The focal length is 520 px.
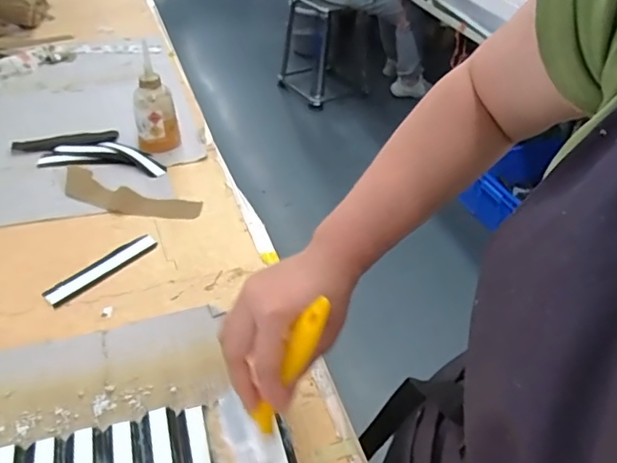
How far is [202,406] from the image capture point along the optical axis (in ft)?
1.608

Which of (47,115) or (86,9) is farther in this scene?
(86,9)

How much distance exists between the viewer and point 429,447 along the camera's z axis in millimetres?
386

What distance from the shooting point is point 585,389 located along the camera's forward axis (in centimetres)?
19.0

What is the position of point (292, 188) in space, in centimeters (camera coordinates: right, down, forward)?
(-7.2, -18.8, 229.8)

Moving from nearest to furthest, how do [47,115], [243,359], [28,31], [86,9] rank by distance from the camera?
[243,359]
[47,115]
[28,31]
[86,9]

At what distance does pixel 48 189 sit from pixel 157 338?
0.333 m

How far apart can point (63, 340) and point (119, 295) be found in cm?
8.0

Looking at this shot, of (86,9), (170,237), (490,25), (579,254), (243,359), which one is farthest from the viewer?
(490,25)

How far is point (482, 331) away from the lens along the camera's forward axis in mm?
266

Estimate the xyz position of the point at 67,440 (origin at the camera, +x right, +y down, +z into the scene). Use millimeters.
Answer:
(-213, 185, 458)

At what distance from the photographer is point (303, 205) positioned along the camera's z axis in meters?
1.999

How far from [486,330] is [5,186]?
71.4 cm

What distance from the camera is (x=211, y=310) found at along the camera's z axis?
56.9cm

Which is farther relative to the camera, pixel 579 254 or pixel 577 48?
pixel 577 48

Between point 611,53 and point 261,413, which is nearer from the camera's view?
point 611,53

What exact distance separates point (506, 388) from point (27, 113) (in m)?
0.969

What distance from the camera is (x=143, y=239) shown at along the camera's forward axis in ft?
2.146

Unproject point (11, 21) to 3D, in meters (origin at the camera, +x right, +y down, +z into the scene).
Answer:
(-0.653, -0.461, 1.140)

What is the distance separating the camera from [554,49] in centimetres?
24.4

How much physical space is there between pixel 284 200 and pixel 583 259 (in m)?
1.834

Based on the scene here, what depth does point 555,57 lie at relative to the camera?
9.68 inches

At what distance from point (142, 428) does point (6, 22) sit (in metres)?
1.053
